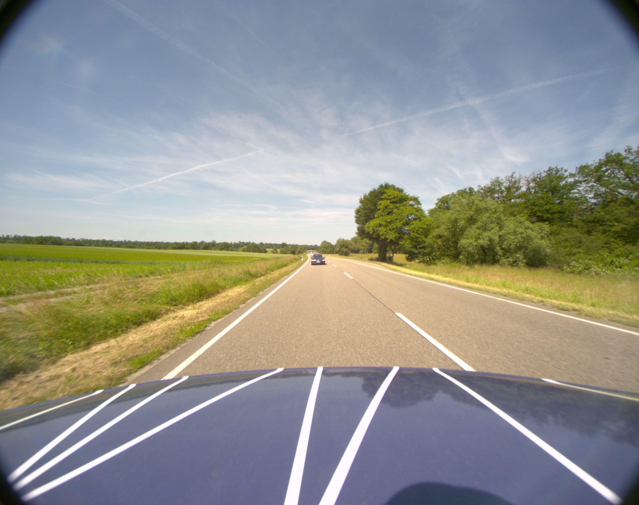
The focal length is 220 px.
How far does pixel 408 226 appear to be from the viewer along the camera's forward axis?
1209 inches

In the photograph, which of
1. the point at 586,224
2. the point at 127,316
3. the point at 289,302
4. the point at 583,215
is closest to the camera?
the point at 127,316

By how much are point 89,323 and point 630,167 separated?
61238 millimetres

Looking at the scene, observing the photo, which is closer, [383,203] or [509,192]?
[383,203]

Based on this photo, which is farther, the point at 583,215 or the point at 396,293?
the point at 583,215

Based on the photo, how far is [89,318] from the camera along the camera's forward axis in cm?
547

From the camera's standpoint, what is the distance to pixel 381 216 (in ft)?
111

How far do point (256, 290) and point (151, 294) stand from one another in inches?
171

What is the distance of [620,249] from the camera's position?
2830cm

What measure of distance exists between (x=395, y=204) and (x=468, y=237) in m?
13.0

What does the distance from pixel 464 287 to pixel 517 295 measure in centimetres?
187

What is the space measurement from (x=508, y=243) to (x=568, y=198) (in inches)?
1309

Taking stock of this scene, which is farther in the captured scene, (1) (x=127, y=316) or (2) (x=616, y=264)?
(2) (x=616, y=264)

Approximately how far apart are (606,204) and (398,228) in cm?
3517

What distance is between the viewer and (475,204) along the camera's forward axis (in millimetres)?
33359

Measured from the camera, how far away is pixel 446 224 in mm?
38619

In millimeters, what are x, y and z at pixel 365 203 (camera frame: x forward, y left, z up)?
(38371, -7699, 8754)

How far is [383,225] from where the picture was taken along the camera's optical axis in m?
32.4

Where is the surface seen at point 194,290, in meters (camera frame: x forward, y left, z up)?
(7.95, 4.47, -1.25)

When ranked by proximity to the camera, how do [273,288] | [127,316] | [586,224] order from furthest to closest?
[586,224], [273,288], [127,316]

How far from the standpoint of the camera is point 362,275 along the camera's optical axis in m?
15.7

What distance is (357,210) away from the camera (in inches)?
1590

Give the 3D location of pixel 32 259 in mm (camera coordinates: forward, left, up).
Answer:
(23760, 30536, -508)
